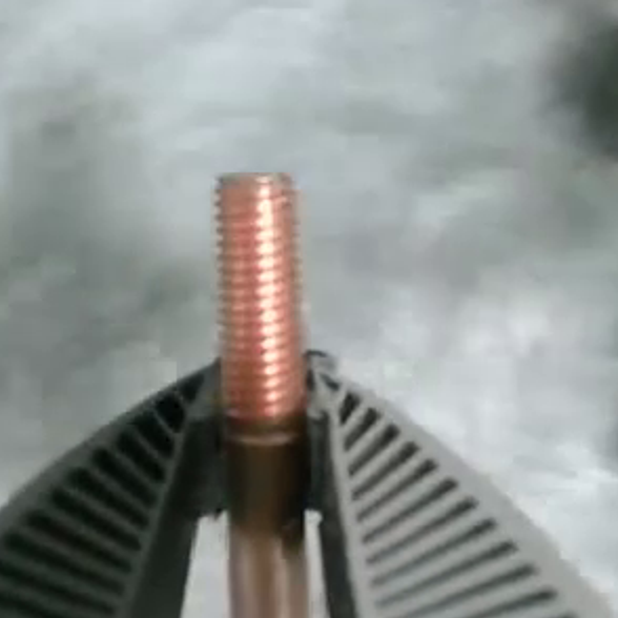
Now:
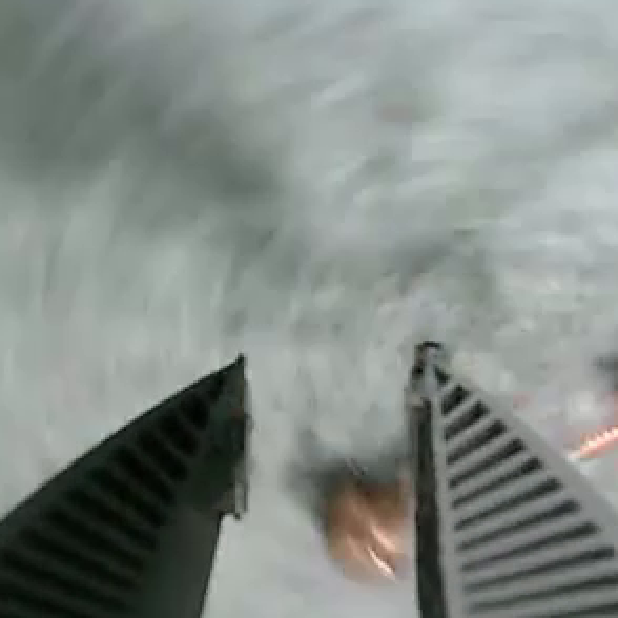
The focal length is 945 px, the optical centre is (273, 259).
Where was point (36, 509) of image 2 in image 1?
on the gripper
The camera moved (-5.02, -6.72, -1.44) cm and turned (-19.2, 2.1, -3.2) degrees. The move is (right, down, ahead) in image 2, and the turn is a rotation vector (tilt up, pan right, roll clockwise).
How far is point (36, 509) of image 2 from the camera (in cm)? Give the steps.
Match in image 1: it moves with the camera, so can't triangulate
Depth by eye ≈ 9.9 cm
